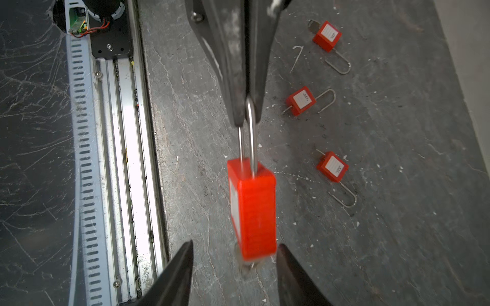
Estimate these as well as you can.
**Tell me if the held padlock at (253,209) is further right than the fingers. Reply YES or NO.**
YES

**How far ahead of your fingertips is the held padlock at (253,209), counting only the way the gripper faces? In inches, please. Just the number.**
0.2

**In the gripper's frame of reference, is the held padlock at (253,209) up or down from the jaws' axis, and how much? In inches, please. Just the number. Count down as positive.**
-0.9

